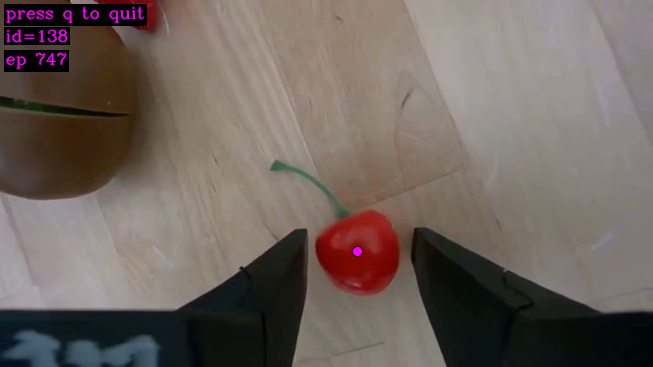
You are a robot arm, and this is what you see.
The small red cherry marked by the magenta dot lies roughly 0.4 inches from the fingertips.
